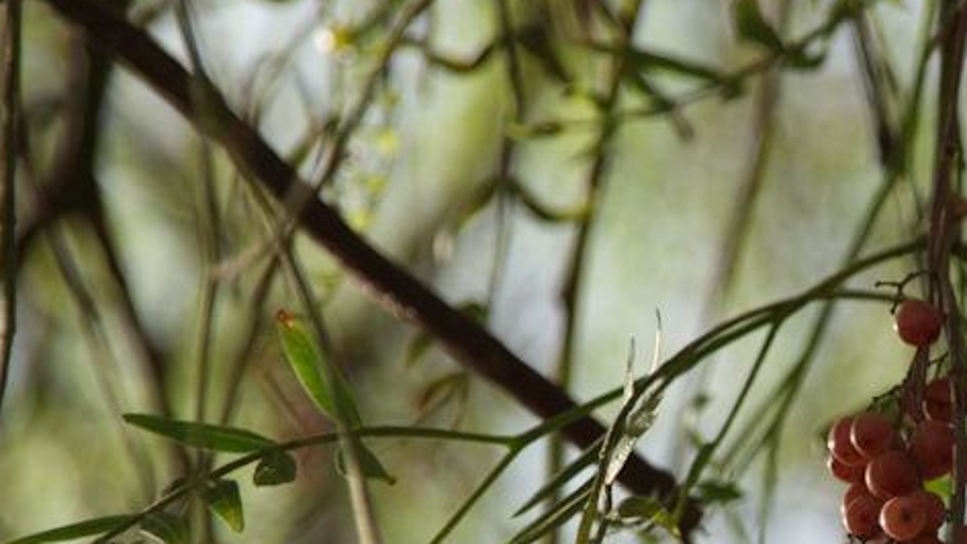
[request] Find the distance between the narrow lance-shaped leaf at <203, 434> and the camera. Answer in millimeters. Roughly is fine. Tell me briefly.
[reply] Maybe 385 millimetres.
